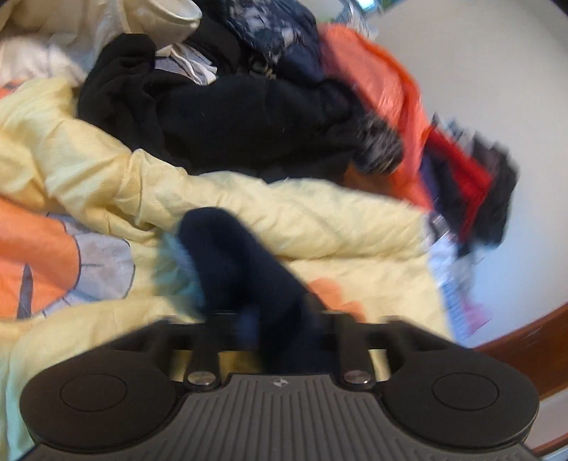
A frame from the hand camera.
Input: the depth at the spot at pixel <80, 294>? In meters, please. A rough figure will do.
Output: It's roughly 0.09 m from the lens.
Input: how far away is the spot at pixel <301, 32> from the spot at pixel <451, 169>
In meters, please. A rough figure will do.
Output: It's about 1.15 m.
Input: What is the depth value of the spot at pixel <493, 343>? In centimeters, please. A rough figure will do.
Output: 151 cm from the camera.
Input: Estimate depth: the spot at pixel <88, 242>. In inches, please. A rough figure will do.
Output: The camera is 4 in from the spot at pixel <88, 242>.
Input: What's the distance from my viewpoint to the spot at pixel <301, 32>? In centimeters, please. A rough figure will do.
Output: Approximately 39 cm.
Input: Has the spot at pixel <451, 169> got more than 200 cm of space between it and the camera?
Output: No.
